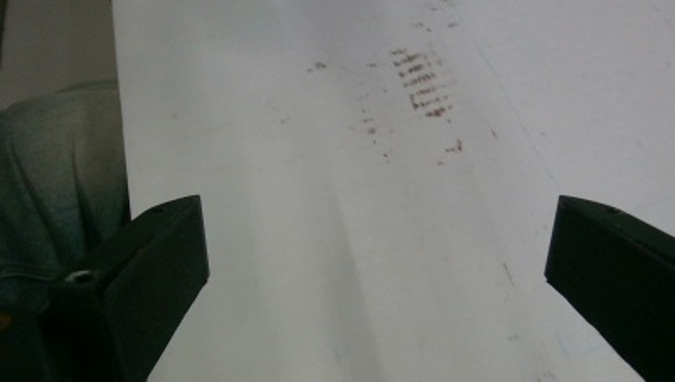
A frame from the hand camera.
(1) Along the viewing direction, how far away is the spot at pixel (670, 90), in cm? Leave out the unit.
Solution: 29.7
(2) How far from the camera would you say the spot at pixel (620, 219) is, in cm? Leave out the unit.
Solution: 7.8
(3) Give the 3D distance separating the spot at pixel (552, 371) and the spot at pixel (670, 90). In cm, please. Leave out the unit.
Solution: 25.4
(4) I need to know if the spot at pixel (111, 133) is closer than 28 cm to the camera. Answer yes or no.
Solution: no
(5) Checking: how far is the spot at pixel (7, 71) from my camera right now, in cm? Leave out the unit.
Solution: 107.3
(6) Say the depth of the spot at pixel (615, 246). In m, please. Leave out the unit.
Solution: 0.074
